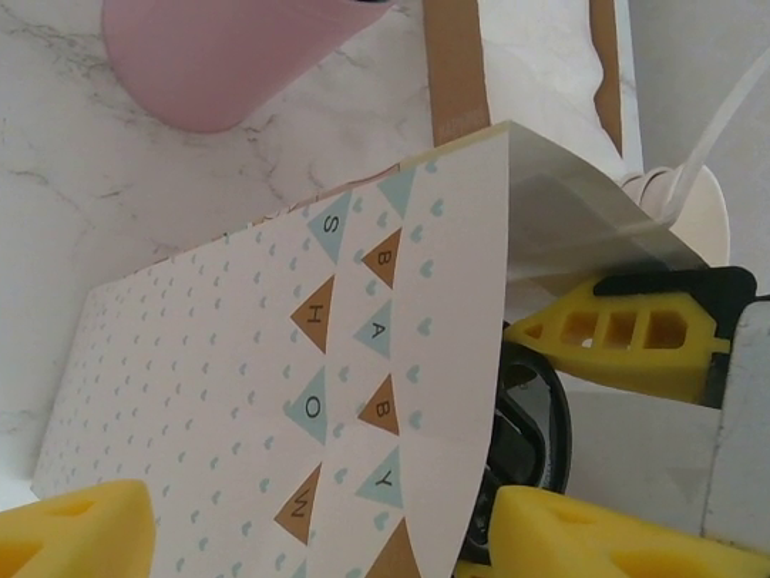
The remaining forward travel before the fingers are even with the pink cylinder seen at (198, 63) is 9.5 in.
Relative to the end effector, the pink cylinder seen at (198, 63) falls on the left.
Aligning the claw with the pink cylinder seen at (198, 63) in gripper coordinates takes 2.6 in to the left and 2.3 in up.
